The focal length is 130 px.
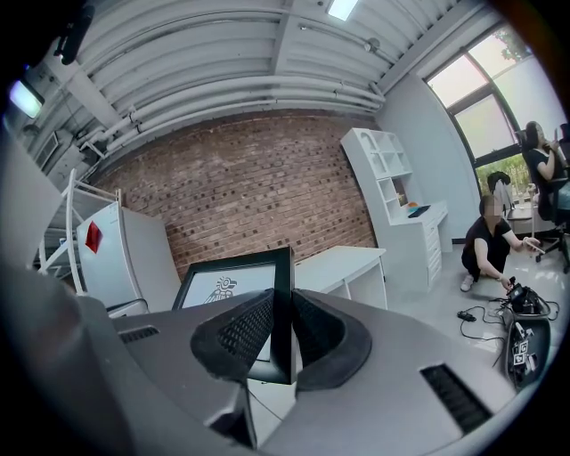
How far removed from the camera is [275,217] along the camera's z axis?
1258mm

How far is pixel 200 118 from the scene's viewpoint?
3.623ft

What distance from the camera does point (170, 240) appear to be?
101.0 cm

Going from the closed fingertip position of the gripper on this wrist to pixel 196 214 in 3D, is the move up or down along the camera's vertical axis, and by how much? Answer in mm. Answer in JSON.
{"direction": "up", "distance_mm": 163}

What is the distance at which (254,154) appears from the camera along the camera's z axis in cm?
125.2

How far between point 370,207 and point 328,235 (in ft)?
2.063

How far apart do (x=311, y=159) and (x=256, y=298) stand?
155.7cm

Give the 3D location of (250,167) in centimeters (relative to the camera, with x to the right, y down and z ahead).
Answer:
(-33.8, -57.2, 123.4)

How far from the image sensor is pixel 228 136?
120.1cm

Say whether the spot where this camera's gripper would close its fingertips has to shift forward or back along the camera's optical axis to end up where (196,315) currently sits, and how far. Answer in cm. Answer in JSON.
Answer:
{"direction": "back", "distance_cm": 4.6}

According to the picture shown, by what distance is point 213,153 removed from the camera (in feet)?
3.792

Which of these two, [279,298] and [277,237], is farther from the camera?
[277,237]

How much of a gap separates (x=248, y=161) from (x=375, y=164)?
1346 millimetres

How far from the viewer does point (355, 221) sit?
4.813 ft

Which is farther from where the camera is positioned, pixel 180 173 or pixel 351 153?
pixel 351 153

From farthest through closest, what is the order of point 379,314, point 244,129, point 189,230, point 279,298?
point 244,129 > point 189,230 > point 279,298 > point 379,314

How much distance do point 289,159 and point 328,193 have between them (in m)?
0.556

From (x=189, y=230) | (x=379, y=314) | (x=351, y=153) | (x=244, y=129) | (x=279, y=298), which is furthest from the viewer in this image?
(x=351, y=153)

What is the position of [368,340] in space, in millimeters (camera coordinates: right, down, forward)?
(36, 50, 43)

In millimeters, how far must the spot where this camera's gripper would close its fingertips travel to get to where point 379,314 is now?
77

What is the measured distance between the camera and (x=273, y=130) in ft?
4.339

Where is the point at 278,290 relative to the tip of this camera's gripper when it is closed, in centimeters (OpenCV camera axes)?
(0.1, 0.4, 0.5)

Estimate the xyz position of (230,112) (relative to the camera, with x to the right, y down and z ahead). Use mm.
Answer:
(-631, -1306, 1209)

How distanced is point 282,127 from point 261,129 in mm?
252

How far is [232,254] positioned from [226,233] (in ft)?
0.627

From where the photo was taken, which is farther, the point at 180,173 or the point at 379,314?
the point at 180,173

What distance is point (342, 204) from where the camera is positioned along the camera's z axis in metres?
1.442
